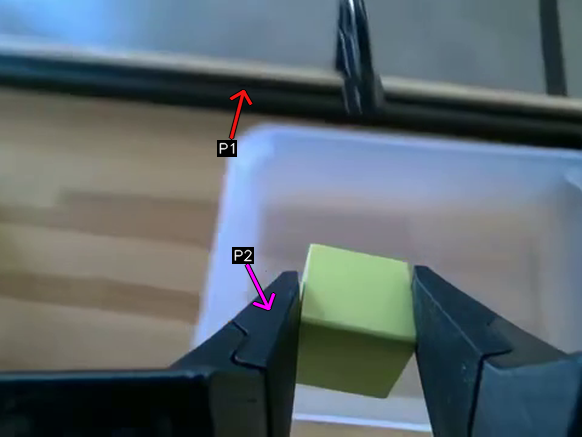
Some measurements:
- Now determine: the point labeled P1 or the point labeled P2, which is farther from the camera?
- the point labeled P1
